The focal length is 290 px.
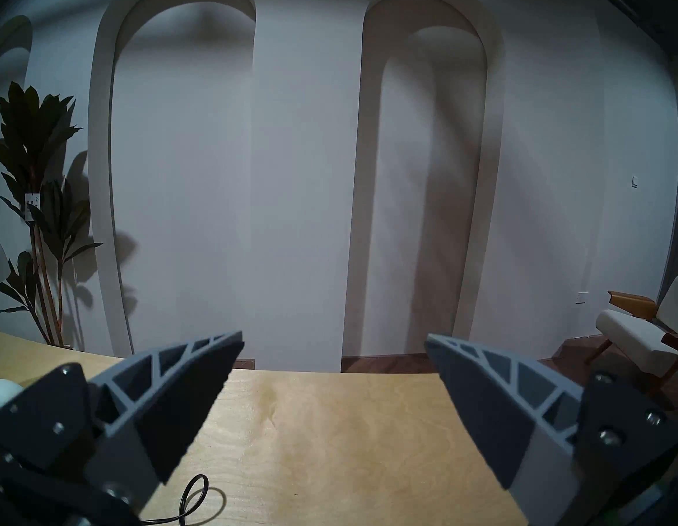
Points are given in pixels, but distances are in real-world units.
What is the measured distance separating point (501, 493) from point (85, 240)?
1.804 meters

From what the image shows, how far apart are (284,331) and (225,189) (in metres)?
0.831

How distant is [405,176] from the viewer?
1.627m

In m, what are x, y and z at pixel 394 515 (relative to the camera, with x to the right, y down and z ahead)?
(0.062, 0.277, 0.273)

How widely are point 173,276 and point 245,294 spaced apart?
41.6 cm

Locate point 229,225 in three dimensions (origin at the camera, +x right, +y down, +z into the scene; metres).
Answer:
(-0.600, -0.204, 1.516)

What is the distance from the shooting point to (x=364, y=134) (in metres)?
1.528

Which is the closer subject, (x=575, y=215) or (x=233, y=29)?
(x=233, y=29)

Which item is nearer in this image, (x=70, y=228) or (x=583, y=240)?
(x=70, y=228)

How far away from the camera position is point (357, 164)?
1563 millimetres

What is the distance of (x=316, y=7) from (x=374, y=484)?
1695 mm

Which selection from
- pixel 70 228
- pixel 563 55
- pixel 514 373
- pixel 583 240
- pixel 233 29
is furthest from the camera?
pixel 583 240

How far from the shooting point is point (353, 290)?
1.754 meters

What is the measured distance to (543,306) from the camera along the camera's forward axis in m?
1.808

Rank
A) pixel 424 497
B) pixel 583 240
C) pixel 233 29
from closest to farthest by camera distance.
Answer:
1. pixel 424 497
2. pixel 233 29
3. pixel 583 240

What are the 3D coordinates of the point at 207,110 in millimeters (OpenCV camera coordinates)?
(-678, -785, 1350)

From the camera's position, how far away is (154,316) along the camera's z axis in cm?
158.2

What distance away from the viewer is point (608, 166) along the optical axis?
5.460ft

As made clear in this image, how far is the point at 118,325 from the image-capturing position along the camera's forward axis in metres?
1.490

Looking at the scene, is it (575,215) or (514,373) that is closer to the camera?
(514,373)

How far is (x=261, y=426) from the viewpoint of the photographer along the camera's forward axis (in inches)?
15.13

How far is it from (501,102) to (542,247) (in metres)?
0.923

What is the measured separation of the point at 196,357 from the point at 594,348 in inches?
114.03
